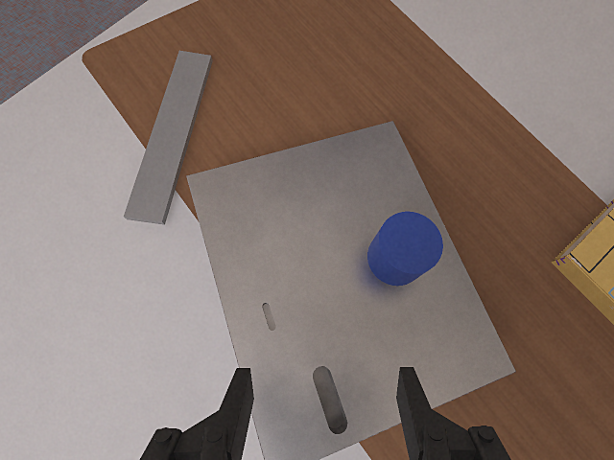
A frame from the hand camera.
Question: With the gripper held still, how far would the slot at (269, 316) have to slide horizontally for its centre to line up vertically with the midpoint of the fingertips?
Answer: 0.044 m

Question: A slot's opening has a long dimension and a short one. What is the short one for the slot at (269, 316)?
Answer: 0.004 m

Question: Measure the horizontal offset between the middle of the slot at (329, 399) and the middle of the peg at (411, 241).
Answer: 0.095 m

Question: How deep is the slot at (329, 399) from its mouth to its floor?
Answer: 0.019 m

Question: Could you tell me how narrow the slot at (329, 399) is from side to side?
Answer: 0.011 m

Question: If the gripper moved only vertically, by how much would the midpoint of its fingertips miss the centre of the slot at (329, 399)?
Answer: 0.015 m

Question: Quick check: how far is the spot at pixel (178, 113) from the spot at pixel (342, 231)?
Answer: 0.173 m

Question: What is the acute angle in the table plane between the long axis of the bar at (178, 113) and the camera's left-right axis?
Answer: 82°

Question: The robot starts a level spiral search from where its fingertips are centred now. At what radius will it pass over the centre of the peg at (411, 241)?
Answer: 0.089 m

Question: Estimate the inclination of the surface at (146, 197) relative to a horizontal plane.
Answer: 0°

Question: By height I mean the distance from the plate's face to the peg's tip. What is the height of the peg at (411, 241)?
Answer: 0.035 m

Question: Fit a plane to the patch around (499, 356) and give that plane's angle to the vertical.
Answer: 90°

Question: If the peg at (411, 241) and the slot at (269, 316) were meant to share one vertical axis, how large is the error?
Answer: 0.089 m

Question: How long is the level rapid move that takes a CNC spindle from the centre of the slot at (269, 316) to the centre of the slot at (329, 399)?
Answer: 0.059 m

